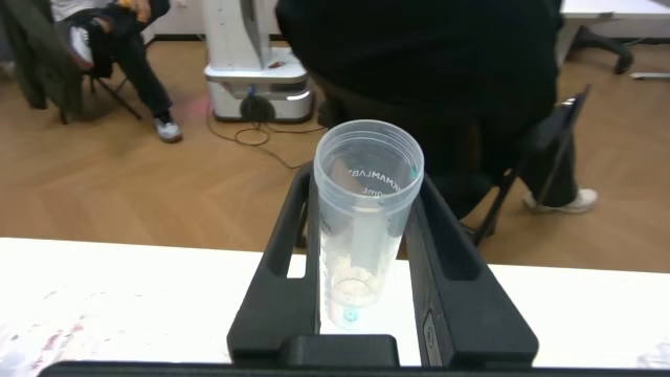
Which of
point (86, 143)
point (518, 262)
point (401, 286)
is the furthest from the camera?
point (86, 143)

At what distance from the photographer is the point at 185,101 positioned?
7.117ft

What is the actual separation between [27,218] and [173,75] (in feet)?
4.59

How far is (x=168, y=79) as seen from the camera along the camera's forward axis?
2.41 metres

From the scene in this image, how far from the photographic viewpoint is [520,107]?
23.01 inches

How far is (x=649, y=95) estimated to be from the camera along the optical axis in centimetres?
216.1

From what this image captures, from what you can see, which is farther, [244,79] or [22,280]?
[244,79]

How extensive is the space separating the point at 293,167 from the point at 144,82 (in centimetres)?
88.5

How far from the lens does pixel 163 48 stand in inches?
111.85

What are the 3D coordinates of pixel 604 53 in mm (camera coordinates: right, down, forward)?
(2188, -1058, 2658)

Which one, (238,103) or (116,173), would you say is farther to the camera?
(238,103)

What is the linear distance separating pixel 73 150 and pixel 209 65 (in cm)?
85.4

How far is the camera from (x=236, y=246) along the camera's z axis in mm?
1311

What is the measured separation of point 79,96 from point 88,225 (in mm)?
878

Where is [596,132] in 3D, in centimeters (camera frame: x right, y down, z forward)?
(147.9, -30.3, 185.3)

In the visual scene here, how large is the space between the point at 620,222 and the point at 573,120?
0.89 metres

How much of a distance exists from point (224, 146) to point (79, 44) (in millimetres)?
769

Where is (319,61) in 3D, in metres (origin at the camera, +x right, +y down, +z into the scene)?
(-0.018, -0.245, 0.657)

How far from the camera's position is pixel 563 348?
32.3 cm

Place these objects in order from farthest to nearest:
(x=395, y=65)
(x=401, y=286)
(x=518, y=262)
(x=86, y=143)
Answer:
(x=86, y=143), (x=518, y=262), (x=395, y=65), (x=401, y=286)

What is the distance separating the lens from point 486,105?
0.57 metres

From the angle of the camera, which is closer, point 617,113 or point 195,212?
point 195,212

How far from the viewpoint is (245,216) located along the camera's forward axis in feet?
4.70
